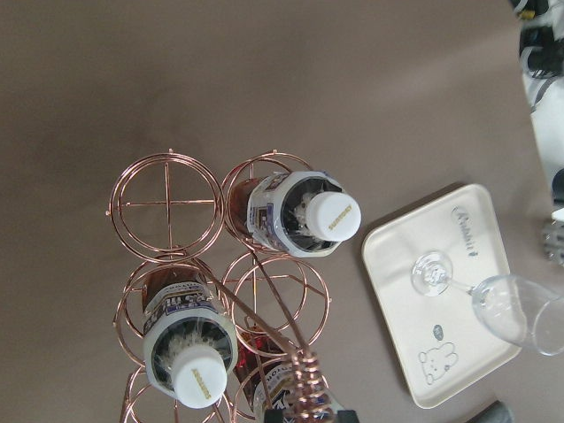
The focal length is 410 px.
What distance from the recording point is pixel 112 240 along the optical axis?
1.578 feet

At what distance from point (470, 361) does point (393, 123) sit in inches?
16.91

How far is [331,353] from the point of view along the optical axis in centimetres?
60.5

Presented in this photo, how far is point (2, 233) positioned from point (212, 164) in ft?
0.786

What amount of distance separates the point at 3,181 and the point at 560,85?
3.142ft

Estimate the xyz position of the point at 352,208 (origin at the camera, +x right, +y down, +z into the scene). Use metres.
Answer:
(0.048, -0.002, 0.277)

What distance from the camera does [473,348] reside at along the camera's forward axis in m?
0.697

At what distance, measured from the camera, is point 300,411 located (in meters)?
0.217

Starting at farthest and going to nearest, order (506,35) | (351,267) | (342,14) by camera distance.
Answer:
(506,35) > (351,267) > (342,14)

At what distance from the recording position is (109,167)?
47.0 cm

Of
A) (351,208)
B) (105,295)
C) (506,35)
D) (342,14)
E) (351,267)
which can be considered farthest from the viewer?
(506,35)

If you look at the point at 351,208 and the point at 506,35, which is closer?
the point at 351,208

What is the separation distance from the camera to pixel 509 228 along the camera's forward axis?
68.7 cm

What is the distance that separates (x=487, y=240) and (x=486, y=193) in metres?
0.078

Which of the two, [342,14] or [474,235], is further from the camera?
[474,235]

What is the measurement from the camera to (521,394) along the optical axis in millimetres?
757

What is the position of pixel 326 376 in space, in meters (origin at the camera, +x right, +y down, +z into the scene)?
(0.066, 0.245, 0.609)

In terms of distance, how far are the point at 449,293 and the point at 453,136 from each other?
0.248 meters

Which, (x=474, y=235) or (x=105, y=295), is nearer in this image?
(x=105, y=295)

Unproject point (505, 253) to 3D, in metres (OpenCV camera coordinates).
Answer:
(0.373, 0.070, 0.688)

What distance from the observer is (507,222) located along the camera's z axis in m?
0.683

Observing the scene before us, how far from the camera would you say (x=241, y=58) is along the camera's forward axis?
1.649ft

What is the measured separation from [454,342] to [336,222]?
0.522m
